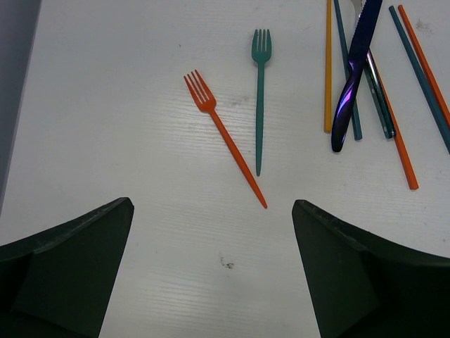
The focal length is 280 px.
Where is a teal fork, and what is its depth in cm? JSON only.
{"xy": [261, 45], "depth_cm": 31.9}
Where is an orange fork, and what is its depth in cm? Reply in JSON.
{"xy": [202, 95], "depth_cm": 32.3}
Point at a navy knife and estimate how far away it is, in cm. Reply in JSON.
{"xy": [364, 29], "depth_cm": 30.3}
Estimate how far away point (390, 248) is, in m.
0.079
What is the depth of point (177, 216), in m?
0.313
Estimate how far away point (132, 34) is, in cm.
34.2
